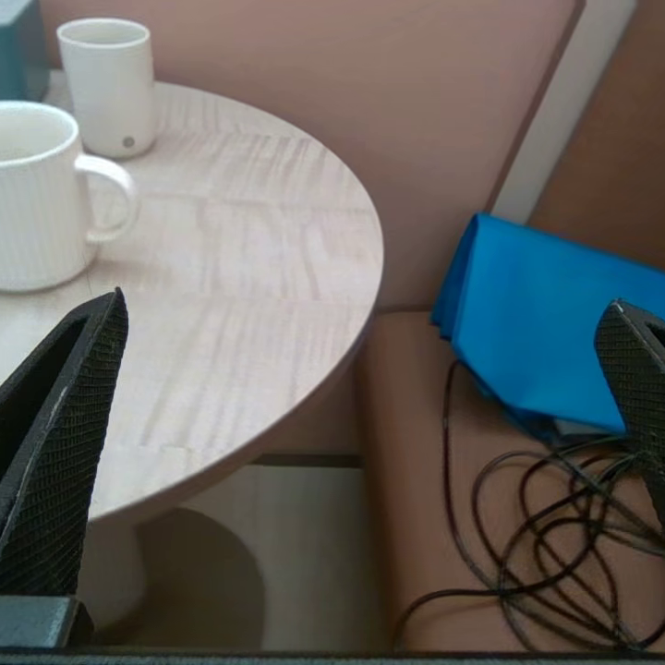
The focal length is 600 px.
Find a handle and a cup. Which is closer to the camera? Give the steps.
Handle: pixel (90, 164), depth ≈ 36.3 cm
Cup: pixel (8, 172), depth ≈ 32.8 cm
Compare the depths: 32.8 < 36.3
Closer: cup
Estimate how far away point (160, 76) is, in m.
0.708
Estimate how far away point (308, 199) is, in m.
0.503
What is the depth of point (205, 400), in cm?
33.3
